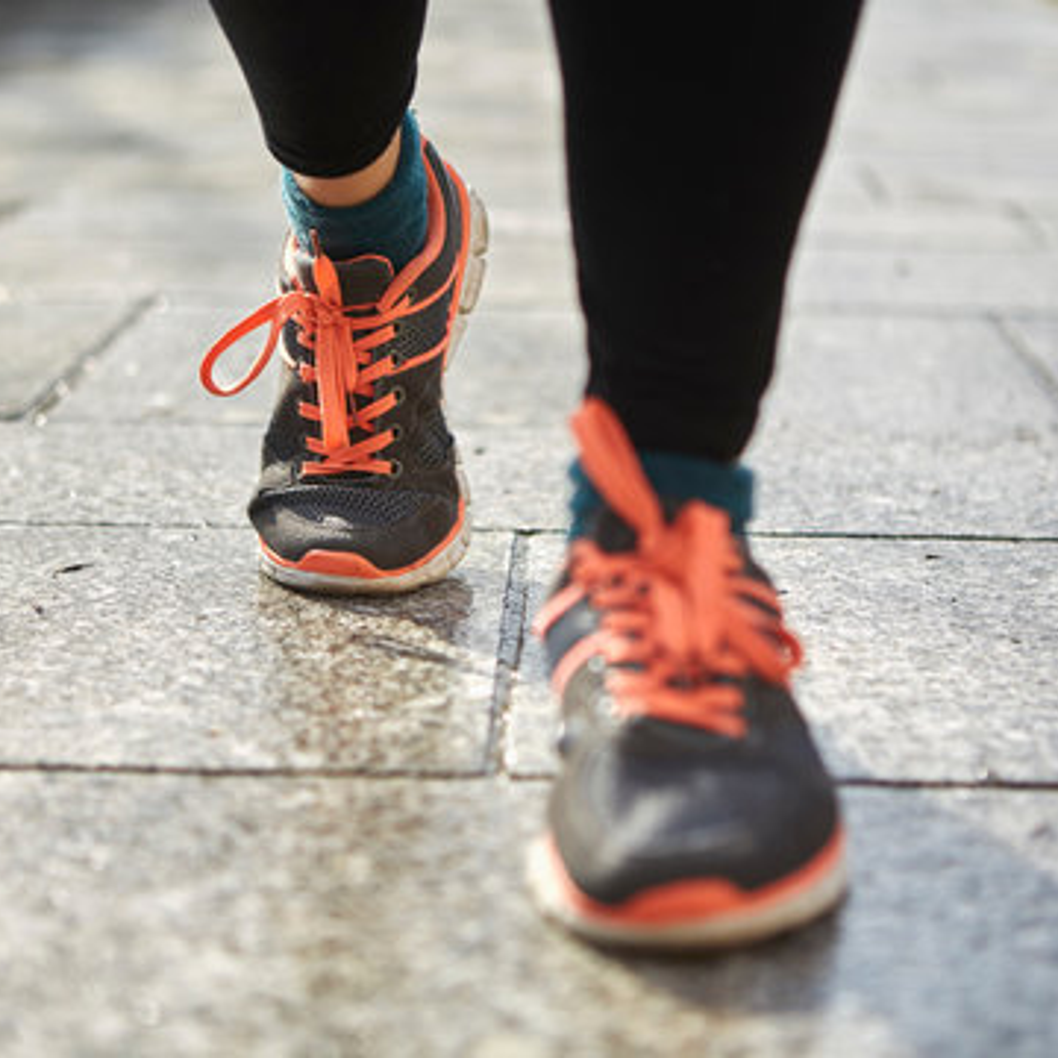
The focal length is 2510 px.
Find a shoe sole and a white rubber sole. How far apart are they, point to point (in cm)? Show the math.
Shoe sole: pixel (459, 539), depth ≈ 119.3 cm
White rubber sole: pixel (689, 930), depth ≈ 86.6 cm
Difference in the image plane ≈ 15.6 cm
Depth difference = 119.3 - 86.6 = 32.7 cm
Distance = √(difference in the image plane² + depth difference²) = √(15.6² + 32.7²) = 36.2 cm
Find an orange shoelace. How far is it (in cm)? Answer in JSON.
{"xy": [671, 598], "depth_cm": 91.3}
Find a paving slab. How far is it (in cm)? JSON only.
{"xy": [553, 380], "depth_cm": 160.9}
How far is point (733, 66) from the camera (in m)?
0.873
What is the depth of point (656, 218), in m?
0.898
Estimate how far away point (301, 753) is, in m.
1.002
